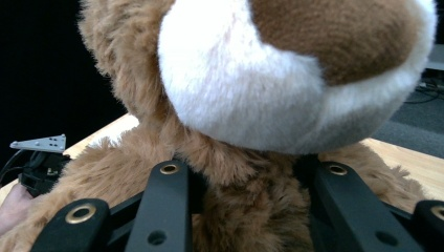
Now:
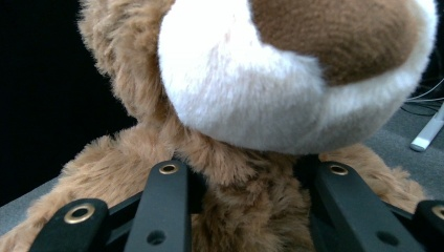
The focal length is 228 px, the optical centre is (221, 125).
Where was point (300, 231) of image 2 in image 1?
moved
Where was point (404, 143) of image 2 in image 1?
hidden
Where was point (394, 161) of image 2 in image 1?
hidden
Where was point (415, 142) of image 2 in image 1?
hidden
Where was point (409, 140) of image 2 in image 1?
hidden
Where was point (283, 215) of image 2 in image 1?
moved
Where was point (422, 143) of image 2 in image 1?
hidden
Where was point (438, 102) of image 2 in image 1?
hidden
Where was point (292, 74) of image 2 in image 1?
moved
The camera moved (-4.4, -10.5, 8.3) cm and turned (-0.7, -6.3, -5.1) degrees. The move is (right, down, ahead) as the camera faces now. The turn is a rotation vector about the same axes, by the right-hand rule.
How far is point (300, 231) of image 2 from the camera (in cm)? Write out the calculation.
In image 1: it moved, so can't triangulate
Estimated depth ≈ 7.8 cm
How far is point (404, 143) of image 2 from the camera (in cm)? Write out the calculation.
In image 1: hidden, so can't triangulate
Estimated depth ≈ 133.5 cm
